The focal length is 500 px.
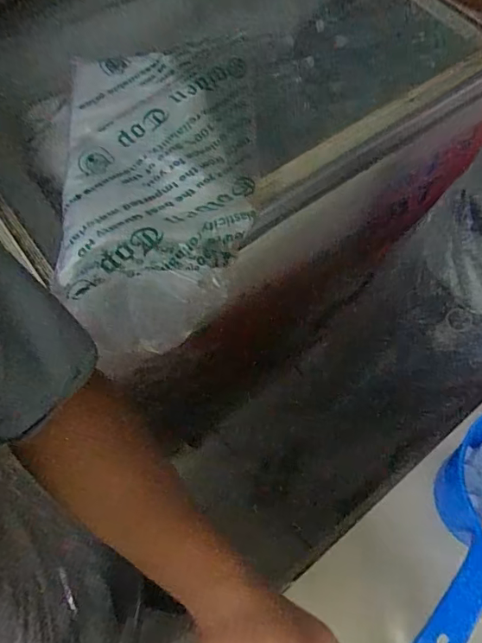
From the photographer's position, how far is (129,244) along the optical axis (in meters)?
0.567

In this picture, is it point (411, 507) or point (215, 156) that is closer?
point (411, 507)

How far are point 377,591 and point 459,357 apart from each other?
0.298 meters

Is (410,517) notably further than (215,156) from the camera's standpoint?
No

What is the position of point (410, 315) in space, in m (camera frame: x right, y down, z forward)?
(0.226, -0.007, 0.662)

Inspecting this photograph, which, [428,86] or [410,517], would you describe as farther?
[428,86]

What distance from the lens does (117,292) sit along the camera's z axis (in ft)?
1.871

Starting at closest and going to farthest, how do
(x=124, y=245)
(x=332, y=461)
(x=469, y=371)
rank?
(x=124, y=245) → (x=469, y=371) → (x=332, y=461)

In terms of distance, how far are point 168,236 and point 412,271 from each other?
31.5 cm

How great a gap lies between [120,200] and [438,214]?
39.8 centimetres

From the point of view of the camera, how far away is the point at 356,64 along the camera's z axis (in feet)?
4.255

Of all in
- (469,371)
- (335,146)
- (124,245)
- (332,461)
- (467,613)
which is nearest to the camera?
(467,613)

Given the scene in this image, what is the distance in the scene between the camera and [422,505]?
577 millimetres

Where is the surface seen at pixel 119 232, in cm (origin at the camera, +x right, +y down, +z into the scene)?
(-14.1, -10.3, 57.7)

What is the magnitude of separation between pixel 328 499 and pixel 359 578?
40.0 centimetres

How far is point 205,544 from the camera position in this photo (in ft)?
1.235

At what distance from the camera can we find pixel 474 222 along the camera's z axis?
55.1 cm

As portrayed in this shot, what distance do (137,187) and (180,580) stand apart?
0.458 m

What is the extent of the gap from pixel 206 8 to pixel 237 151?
71.1cm

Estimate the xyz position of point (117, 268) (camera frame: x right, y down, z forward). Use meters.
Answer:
(-0.139, -0.060, 0.560)

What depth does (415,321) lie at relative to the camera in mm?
658

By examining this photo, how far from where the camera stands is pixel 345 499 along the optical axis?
3.157 ft

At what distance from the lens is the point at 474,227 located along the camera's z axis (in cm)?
55.2
